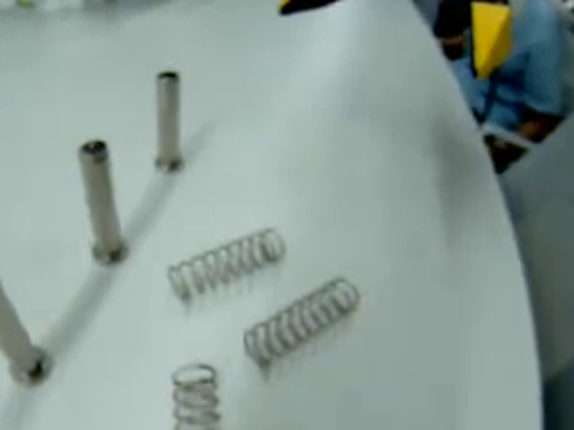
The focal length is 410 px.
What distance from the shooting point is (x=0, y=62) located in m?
0.343

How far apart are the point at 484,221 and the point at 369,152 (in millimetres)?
93

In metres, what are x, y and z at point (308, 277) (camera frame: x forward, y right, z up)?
(0.187, 0.010, -0.028)

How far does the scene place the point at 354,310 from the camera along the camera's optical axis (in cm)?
17.3

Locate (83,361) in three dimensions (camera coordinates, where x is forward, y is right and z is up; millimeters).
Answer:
(131, -75, -53)

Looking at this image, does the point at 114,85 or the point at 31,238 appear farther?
the point at 114,85

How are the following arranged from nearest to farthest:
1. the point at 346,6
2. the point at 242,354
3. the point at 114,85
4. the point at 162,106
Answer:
the point at 242,354 → the point at 162,106 → the point at 114,85 → the point at 346,6

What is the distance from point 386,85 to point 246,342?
0.345 meters

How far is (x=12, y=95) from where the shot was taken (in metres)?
0.282

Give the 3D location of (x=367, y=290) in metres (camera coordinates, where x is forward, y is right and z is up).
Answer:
(0.189, 0.039, -0.034)

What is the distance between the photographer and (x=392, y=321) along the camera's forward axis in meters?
0.178

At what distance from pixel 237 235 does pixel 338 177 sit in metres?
0.087

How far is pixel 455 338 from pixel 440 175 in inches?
5.67

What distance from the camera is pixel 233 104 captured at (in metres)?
0.304

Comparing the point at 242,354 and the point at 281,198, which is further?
the point at 281,198

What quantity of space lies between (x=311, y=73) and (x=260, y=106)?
0.348ft

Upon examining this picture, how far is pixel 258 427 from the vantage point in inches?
5.07

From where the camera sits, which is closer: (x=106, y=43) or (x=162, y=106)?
(x=162, y=106)

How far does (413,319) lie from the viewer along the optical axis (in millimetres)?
182

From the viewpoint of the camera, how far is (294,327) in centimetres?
16.2

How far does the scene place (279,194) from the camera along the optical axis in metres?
0.229

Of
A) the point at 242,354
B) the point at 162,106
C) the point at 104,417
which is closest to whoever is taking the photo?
the point at 104,417

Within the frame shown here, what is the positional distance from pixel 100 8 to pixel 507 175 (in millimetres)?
569
